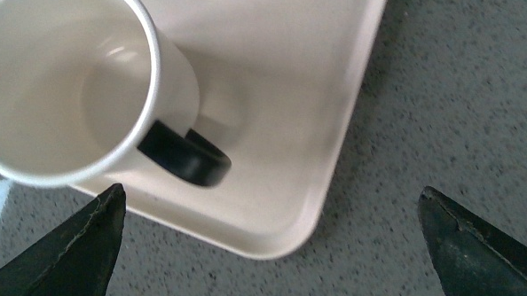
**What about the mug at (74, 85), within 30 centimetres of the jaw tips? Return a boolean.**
true

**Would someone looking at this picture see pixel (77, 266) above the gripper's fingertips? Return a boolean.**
false

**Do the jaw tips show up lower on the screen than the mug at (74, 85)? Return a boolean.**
true

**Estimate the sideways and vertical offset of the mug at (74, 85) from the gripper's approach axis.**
11.8 centimetres left / 2.7 centimetres down

